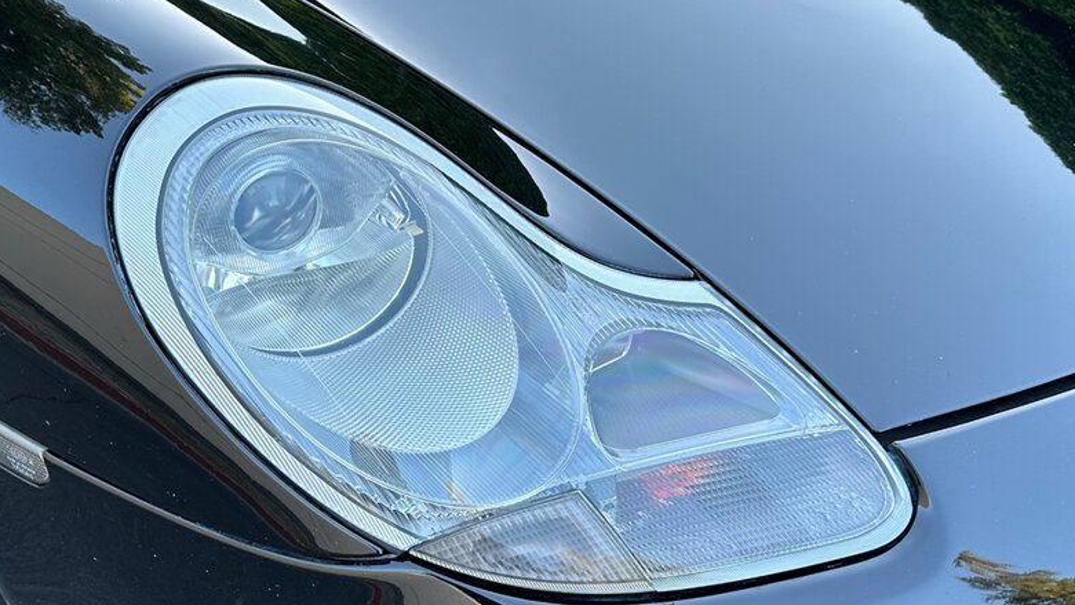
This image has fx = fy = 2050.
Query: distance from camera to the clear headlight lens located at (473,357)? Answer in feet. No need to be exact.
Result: 4
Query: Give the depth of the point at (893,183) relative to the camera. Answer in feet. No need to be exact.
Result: 5
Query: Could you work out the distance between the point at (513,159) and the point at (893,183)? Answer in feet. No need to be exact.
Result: 1
